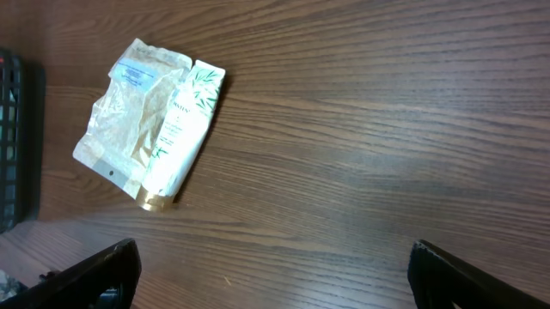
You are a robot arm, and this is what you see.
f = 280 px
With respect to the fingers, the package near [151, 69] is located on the left.
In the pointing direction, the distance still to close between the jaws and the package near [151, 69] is 346 mm.
